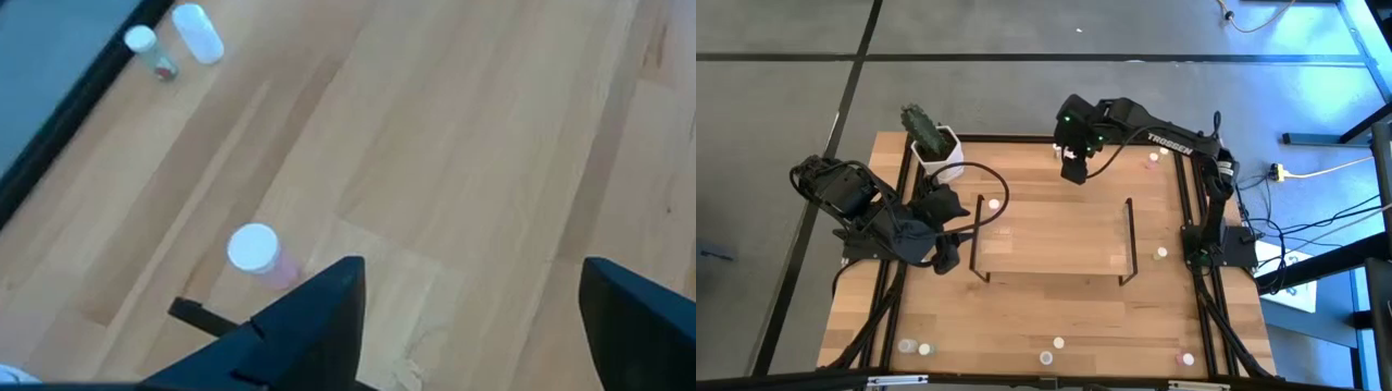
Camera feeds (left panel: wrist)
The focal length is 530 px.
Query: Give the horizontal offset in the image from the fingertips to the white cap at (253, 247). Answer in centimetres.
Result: 10.2 centimetres to the left
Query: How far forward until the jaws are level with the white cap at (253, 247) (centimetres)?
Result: ~15.8 centimetres
